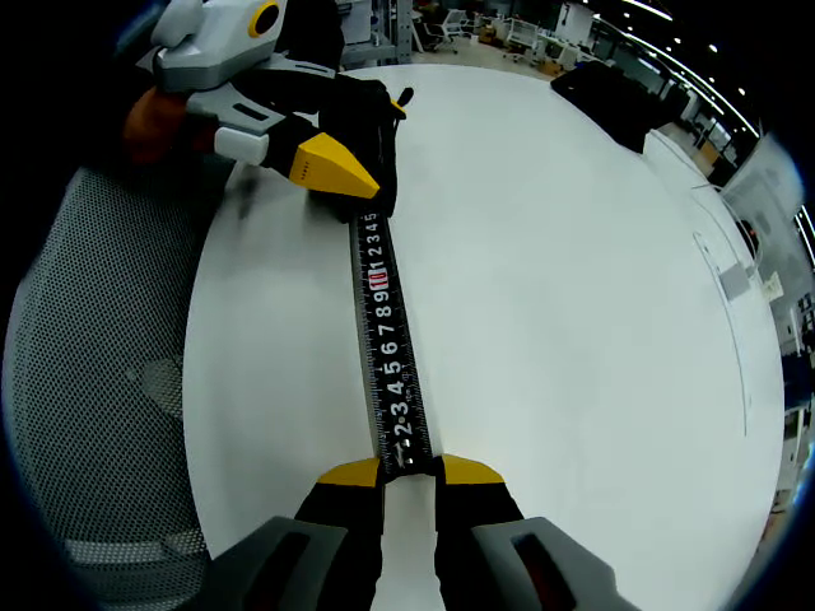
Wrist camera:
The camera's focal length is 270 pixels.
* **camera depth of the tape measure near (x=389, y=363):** 120 millimetres
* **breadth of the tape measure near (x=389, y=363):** 24 millimetres
